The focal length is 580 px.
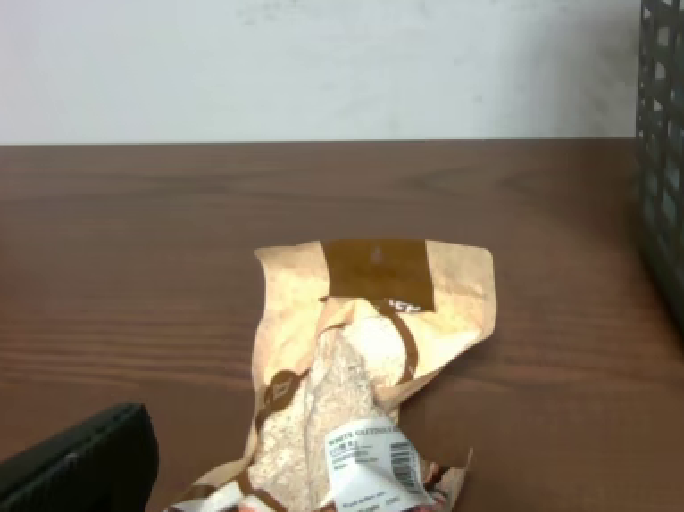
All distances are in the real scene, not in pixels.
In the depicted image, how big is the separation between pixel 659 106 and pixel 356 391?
24.9cm

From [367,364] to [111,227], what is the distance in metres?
0.309

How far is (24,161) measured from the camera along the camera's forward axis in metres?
0.663

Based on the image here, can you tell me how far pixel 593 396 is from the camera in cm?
30.3

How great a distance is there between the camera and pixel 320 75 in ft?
1.956

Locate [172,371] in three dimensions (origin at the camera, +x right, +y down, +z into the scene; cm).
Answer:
(-9.8, 6.8, 36.2)

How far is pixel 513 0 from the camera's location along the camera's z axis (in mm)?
519

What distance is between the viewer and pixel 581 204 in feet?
1.554

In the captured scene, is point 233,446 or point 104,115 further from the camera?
point 104,115

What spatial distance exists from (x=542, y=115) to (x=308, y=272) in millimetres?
348

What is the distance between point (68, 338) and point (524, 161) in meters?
0.407

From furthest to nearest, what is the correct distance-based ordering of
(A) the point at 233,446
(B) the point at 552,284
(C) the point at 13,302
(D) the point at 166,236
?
(D) the point at 166,236 > (C) the point at 13,302 > (B) the point at 552,284 > (A) the point at 233,446

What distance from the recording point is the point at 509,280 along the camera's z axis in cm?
39.7

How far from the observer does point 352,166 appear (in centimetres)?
57.7

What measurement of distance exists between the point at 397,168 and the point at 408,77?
0.321ft

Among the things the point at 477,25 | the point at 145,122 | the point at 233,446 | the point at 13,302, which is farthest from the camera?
the point at 145,122

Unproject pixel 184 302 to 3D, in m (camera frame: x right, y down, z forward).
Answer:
(-0.106, 0.031, 0.420)

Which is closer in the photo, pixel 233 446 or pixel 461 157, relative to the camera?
pixel 233 446

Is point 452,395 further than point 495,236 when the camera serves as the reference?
No

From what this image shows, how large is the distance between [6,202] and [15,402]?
28.9 cm

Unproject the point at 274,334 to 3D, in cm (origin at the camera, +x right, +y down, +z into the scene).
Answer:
(-3.9, 4.7, 36.3)

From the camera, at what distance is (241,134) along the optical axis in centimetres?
65.1

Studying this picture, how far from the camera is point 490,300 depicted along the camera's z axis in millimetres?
305
